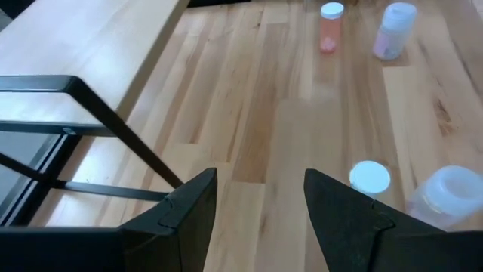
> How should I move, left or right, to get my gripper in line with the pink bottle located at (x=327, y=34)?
right
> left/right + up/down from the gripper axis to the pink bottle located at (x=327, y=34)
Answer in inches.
right: 4.1 inches / up: 2.9 inches
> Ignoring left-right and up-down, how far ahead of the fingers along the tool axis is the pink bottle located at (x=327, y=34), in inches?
10.2 inches
